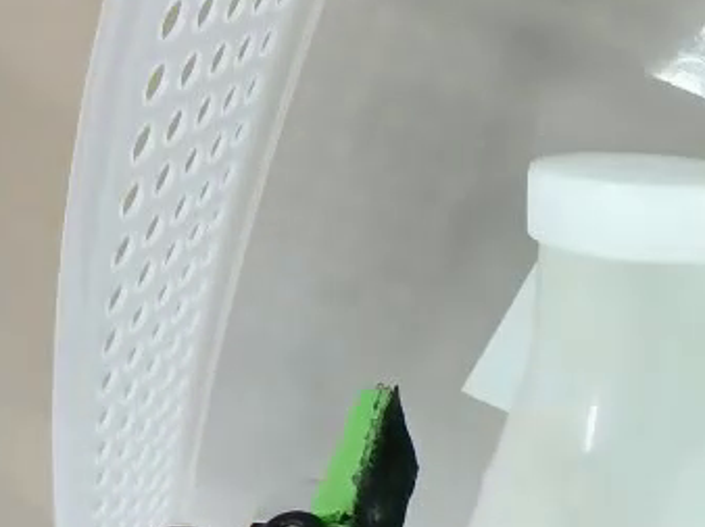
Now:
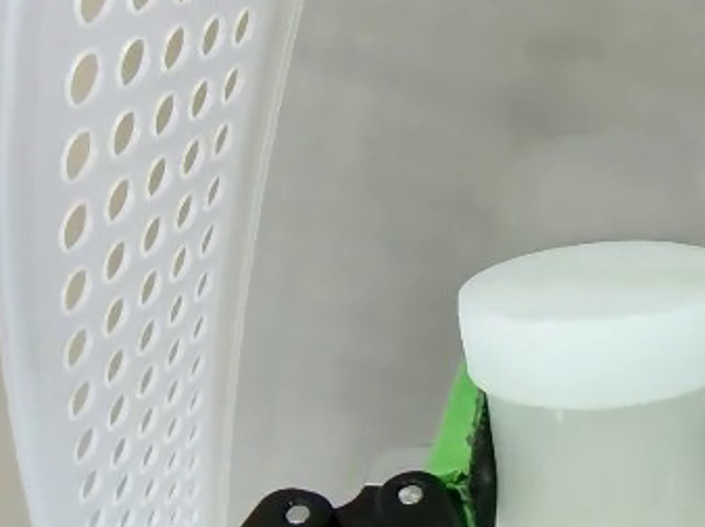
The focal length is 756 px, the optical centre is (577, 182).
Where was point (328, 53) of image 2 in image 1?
out of view
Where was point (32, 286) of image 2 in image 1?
[111, 128]
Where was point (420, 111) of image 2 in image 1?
[441, 35]
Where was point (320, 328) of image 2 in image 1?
[324, 227]
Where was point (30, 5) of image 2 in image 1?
out of view
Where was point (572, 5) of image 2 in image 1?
out of view
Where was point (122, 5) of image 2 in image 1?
out of view
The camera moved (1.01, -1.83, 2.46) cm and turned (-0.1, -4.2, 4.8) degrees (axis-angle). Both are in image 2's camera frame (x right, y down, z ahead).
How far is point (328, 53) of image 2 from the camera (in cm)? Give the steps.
Same point in image 1: out of view, so can't triangulate
Depth: about 14.8 cm
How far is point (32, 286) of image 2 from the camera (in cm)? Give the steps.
Same point in image 1: (111, 128)
Lens distortion: too large to triangulate
Depth: about 9.0 cm
